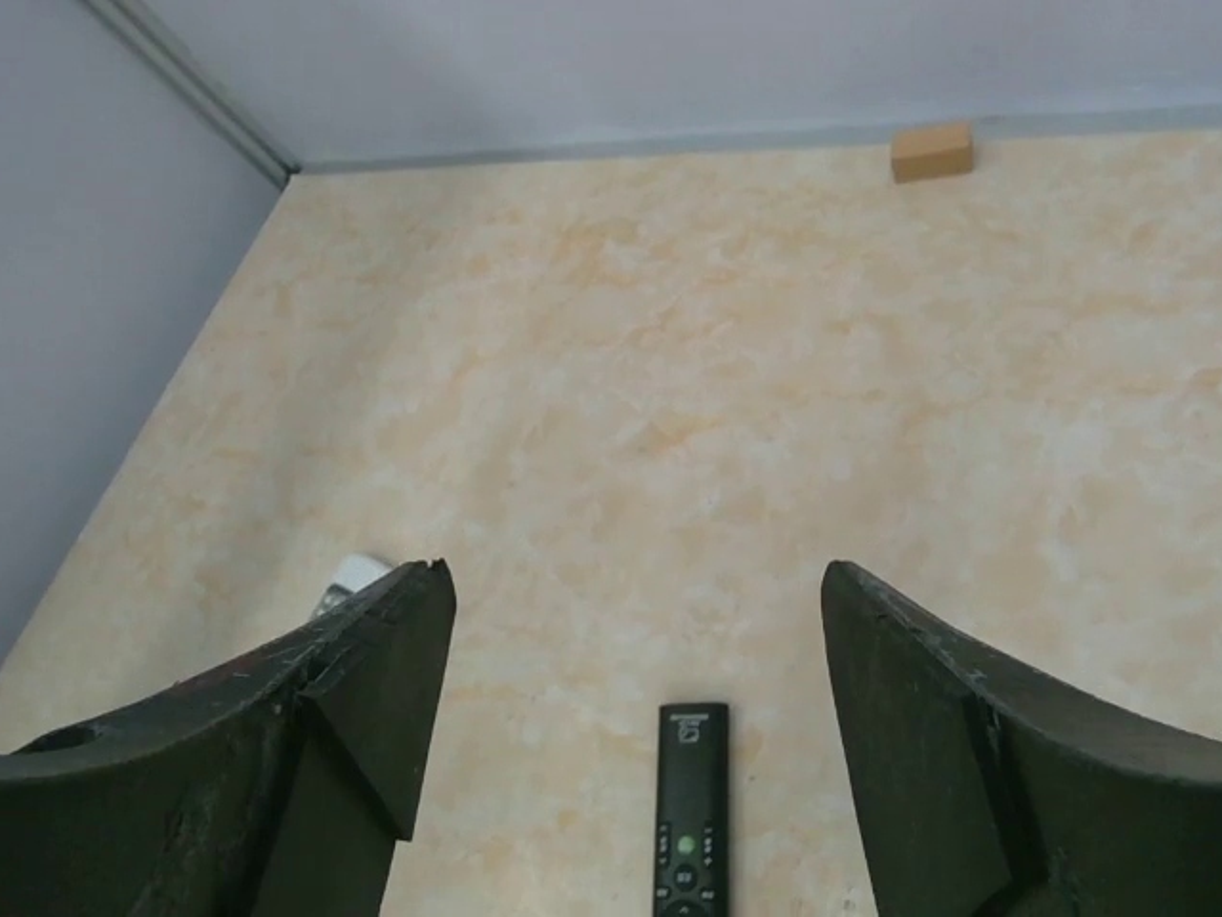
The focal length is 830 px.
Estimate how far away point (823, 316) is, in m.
0.546
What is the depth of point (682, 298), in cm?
60.2
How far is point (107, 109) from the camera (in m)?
0.790
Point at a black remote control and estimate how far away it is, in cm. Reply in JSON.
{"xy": [694, 725], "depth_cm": 44.3}
